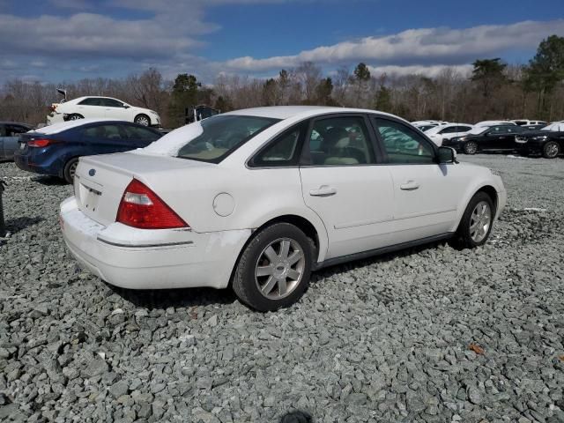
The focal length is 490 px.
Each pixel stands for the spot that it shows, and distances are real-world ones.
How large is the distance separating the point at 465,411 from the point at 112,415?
73.9 inches

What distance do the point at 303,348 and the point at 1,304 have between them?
241cm

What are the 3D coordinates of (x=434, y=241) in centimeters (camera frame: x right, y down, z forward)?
(160, 31, 516)

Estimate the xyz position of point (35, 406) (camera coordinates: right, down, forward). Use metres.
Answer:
(-1.31, 1.04, 2.62)

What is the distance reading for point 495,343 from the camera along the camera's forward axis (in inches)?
133

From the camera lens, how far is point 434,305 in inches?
159

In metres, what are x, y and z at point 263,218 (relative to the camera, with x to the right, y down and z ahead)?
(-0.13, 0.05, 3.56)

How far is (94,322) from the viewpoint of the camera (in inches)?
141

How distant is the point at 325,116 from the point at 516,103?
2429 inches

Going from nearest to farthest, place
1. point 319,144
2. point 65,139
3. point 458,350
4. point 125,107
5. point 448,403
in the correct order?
point 448,403, point 458,350, point 319,144, point 65,139, point 125,107

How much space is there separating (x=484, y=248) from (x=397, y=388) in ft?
10.9

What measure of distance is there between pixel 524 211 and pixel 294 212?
5.73 m

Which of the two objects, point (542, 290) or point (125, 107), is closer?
point (542, 290)

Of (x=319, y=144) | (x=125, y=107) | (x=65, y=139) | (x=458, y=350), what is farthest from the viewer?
(x=125, y=107)

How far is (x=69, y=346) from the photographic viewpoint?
3.23m

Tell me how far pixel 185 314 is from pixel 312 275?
1348mm

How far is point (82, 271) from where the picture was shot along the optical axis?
4.56 metres

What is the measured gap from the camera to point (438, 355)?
3.21 m

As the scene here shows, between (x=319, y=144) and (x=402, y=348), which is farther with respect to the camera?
(x=319, y=144)

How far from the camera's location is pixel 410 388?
2.85m

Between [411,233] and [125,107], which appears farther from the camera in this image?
[125,107]

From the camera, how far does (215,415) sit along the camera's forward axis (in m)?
2.59

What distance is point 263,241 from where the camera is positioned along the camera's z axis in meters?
3.59
